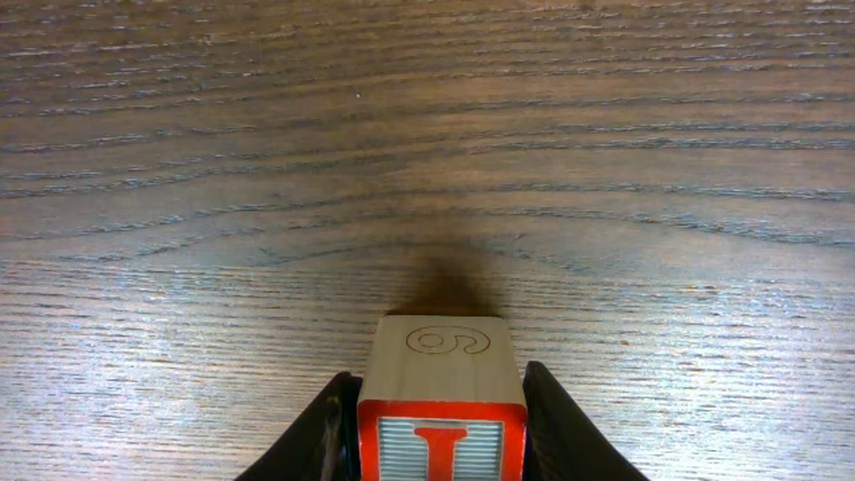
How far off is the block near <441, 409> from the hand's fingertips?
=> Distance from the claw tips to the block near <441, 409> is estimated at 25mm.
